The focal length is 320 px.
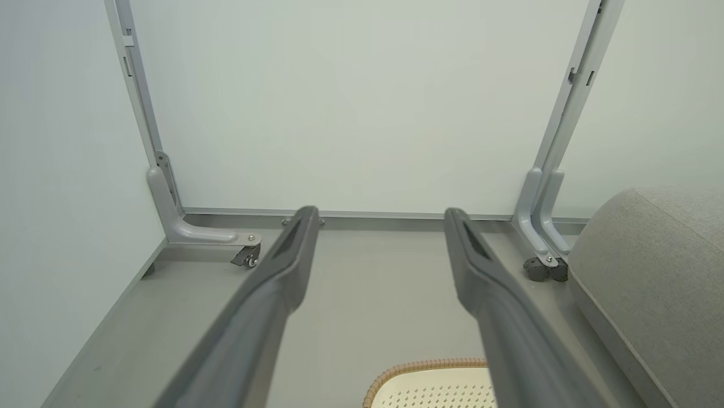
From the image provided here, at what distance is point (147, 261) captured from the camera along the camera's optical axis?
656mm

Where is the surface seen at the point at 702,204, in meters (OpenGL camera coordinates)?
(0.563, -0.002, -0.482)

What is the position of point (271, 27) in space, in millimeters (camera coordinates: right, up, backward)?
(-180, 354, -632)

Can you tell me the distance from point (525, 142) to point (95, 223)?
36.05 inches

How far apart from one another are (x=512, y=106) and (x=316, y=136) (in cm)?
47.6

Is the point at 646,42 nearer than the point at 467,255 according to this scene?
No

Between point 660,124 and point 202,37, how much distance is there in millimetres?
1127

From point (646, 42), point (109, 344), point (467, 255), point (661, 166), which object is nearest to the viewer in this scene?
point (467, 255)

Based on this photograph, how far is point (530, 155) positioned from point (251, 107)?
2.305ft

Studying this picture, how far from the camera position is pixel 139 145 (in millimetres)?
615

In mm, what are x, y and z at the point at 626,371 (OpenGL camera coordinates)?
(472, -300, -534)

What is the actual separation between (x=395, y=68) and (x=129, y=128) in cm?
53.5

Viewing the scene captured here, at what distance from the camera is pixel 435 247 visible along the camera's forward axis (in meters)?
0.886

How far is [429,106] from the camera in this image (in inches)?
28.98

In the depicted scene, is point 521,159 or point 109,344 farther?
point 521,159

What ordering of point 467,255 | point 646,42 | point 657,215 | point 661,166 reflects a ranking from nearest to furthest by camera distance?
point 467,255 → point 657,215 → point 646,42 → point 661,166

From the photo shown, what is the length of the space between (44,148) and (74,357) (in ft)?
1.010

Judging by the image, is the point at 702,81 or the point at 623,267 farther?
the point at 702,81

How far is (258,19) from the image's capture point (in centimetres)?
62.2

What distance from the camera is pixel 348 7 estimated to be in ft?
2.039

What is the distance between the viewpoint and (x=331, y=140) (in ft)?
2.510

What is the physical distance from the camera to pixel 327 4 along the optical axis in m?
0.616

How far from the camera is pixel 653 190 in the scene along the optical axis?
1.786 feet
